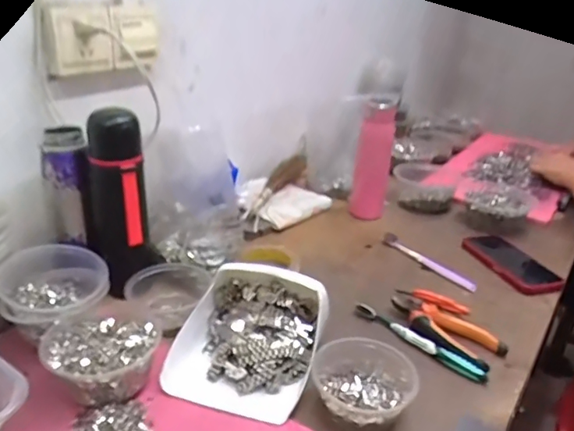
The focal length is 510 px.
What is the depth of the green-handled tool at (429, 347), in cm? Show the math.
Edge pixels: (356, 304), (487, 381)
Actual size across the line of sight ≈ 18.9 cm
Size in the image = sqrt((487 - 356)^2 + (381 - 304)^2) = 152 px
Distance = focal length * actual size / size in the image = 510 * 18.9 / 152 = 63.4 cm
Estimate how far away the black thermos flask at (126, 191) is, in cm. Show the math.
Edge pixels: (88, 117), (122, 298)
Actual size across the line of sight ≈ 23.8 cm
Size in the image = sqrt((122 - 88)^2 + (298 - 117)^2) = 184 px
Distance = focal length * actual size / size in the image = 510 * 23.8 / 184 = 66.0 cm
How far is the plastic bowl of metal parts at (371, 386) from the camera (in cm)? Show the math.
Edge pixels: (312, 379), (418, 379)
Actual size across the line of sight ≈ 11.2 cm
Size in the image = 418 - 312 = 106 px
Distance = focal length * actual size / size in the image = 510 * 11.2 / 106 = 53.9 cm
